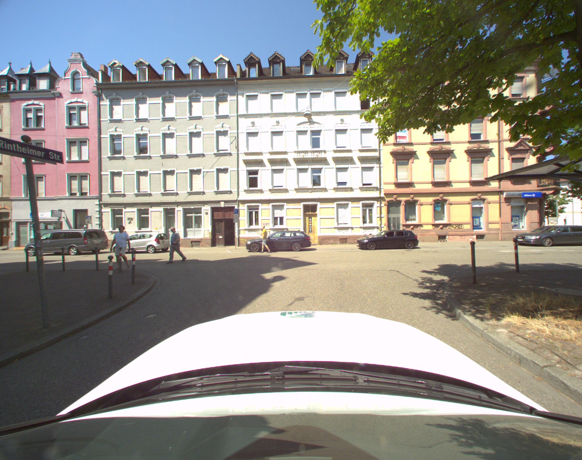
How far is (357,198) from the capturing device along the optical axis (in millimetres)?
20199

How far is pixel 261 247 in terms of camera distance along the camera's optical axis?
15.6 metres

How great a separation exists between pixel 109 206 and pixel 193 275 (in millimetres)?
19756

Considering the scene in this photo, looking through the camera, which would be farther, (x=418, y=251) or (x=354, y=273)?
(x=418, y=251)

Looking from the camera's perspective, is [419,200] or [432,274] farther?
[419,200]

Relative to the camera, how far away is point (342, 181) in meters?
20.4

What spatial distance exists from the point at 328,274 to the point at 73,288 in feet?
24.3

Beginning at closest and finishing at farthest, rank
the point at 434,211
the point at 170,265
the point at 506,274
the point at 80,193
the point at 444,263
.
the point at 506,274 < the point at 444,263 < the point at 170,265 < the point at 434,211 < the point at 80,193

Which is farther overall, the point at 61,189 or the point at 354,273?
the point at 61,189

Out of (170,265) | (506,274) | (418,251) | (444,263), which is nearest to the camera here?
(506,274)

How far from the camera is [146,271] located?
30.3 ft

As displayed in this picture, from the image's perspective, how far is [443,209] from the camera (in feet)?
67.4

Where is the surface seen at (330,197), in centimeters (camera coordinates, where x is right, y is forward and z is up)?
(331, 2016, 283)

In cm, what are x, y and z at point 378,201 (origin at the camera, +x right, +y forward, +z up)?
(767, 1996, 243)

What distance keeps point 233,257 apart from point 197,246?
1038cm

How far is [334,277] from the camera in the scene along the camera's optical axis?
663 cm

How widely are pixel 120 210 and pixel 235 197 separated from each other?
11.5 meters

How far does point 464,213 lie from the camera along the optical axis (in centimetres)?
1978

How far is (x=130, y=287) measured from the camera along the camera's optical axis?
605 centimetres

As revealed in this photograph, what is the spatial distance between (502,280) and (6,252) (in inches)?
1398

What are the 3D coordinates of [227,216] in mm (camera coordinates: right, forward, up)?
(-6489, 20853, 1126)

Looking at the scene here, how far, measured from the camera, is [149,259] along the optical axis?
41.4ft

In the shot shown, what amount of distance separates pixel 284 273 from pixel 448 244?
52.5 ft
